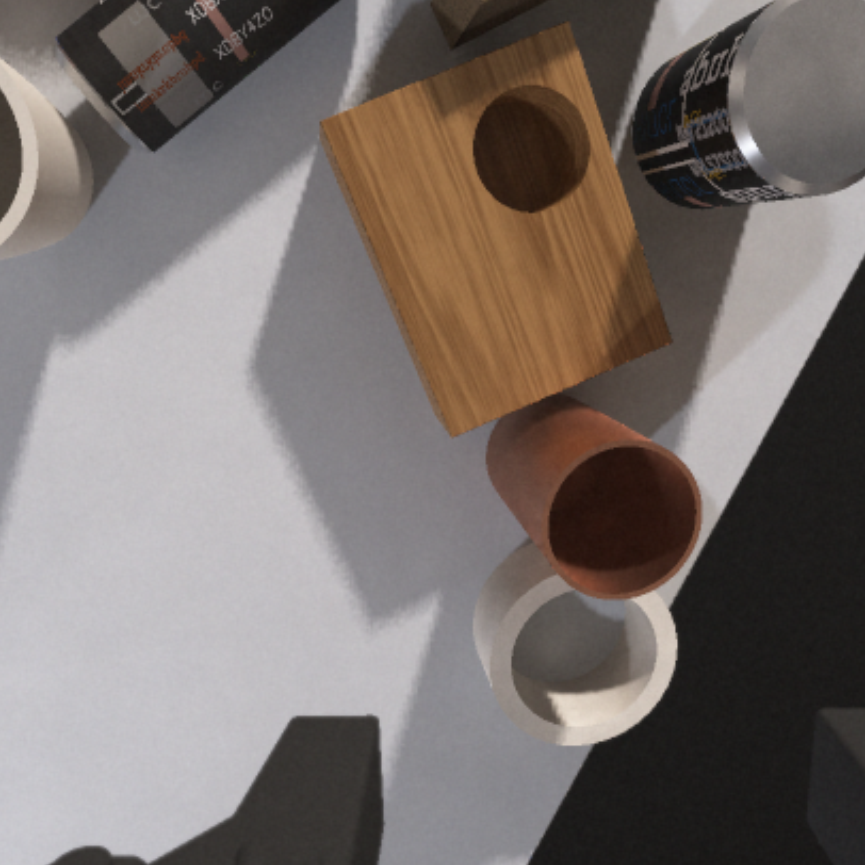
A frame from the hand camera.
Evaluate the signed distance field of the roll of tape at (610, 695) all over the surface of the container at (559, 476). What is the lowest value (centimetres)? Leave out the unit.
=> 1.3
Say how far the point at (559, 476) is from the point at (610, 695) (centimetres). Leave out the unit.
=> 17.9
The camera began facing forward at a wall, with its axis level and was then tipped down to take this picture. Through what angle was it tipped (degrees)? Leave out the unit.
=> 76
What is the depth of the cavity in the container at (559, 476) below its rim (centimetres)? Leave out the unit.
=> 11.5
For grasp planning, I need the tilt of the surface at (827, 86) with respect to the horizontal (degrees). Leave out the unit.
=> 0
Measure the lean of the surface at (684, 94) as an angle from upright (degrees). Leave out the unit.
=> 0
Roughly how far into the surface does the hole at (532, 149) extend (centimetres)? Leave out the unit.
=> 4.1
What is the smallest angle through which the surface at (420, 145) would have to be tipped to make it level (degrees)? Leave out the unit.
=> 0
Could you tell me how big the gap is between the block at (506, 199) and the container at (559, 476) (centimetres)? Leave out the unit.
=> 1.0
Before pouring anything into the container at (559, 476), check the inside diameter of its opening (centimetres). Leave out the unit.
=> 6.1
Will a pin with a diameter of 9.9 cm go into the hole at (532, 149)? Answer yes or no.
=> No.
